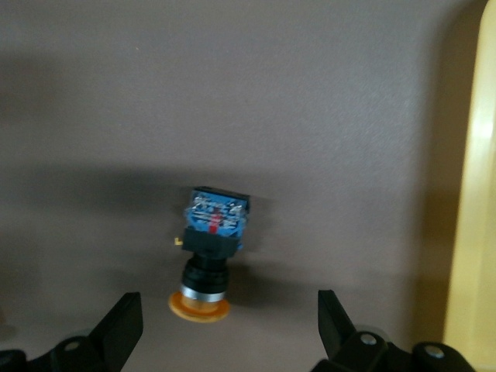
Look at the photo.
You're trying to reach the yellow tray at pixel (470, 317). Move left or right?
Right, no doubt.
What is the depth value of the yellow tray? Measure in cm. No need to be exact.
The camera is 17 centimeters from the yellow tray.
In the wrist camera image, does the gripper need to move up or down to point straight at the yellow tray?
Head down to aim at the yellow tray.
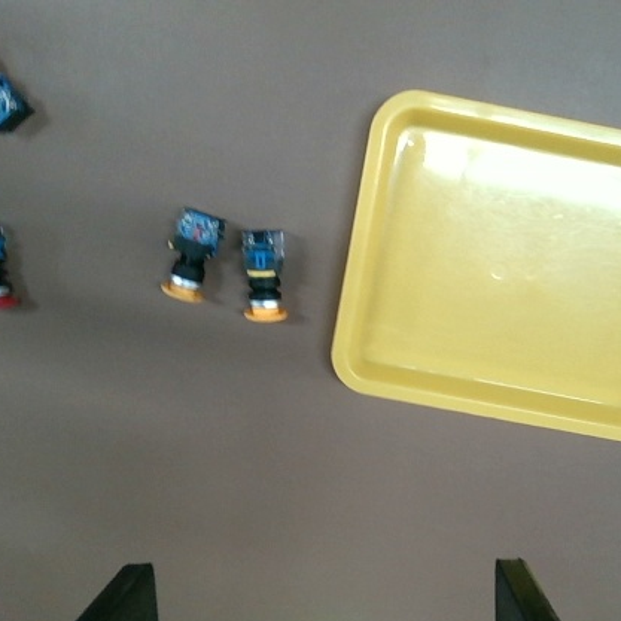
You're trying to reach the yellow tray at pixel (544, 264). Move left or right?
Right, no doubt.
What is the depth value of the yellow tray? Measure in cm. No need to be exact.
The camera is 52 centimeters from the yellow tray.
In the wrist camera image, does the gripper need to move up or down to point straight at the yellow tray?
Head up to aim at the yellow tray.
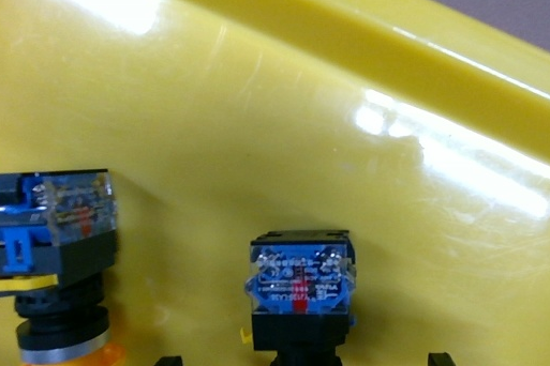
You're trying to reach the yellow tray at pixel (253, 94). Move left or right?
Left, no doubt.
What is the depth value of the yellow tray? Measure in cm. No need to be exact.
The camera is 16 centimeters from the yellow tray.
In the wrist camera image, does the gripper need to move up or down to point straight at the yellow tray?
Head up to aim at the yellow tray.
